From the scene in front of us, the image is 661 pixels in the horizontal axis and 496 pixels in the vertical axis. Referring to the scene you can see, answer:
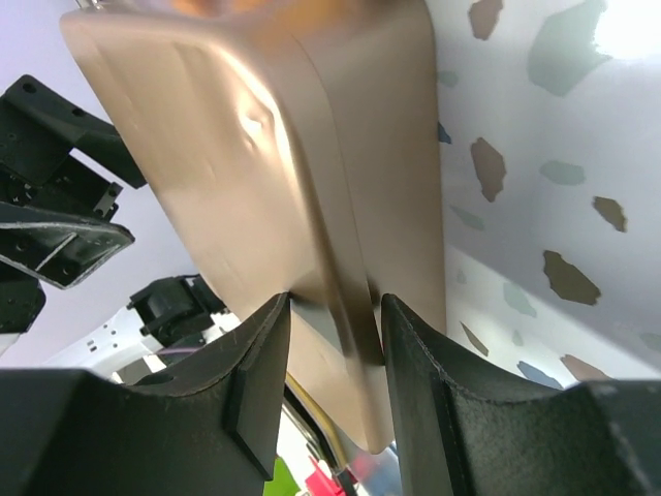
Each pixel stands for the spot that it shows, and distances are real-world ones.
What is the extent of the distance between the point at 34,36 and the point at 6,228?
1.595 feet

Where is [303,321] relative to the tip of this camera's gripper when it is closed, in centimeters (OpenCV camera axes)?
(-1.2, 0.8, 0.4)

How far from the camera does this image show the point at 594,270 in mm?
111

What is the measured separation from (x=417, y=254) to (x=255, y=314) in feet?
0.211

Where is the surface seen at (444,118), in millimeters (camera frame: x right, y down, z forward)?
(33, -42, 125)

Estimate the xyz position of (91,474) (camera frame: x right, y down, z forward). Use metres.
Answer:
(-0.022, 0.020, 0.036)

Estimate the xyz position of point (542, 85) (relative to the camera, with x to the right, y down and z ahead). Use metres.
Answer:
(0.048, -0.040, 0.095)

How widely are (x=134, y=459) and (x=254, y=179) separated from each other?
0.083 metres

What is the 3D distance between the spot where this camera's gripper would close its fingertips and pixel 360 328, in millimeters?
21

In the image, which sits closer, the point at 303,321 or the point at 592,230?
the point at 592,230

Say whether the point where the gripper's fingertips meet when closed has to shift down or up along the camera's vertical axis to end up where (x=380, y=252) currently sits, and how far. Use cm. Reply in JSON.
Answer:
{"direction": "up", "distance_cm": 1.8}

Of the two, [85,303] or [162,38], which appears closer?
[162,38]

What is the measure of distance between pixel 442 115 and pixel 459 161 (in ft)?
0.052

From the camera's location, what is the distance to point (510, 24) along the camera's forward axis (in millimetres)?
93

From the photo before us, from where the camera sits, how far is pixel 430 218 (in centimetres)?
14.6

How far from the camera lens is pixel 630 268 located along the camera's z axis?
0.102m

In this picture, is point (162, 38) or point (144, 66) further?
point (144, 66)

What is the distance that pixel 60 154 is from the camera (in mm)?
290

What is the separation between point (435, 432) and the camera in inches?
2.62

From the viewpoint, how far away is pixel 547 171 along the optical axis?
10.6 centimetres

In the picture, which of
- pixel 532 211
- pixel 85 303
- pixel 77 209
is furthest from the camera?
pixel 85 303

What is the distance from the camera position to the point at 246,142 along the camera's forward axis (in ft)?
0.347

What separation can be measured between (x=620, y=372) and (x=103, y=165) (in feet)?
1.094

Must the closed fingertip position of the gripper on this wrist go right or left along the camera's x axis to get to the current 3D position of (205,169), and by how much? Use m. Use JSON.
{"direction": "left", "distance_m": 0.046}

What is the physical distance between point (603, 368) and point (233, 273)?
158mm

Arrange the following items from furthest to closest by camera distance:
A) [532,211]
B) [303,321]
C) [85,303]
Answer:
[85,303] > [303,321] > [532,211]

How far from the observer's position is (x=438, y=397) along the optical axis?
0.066m
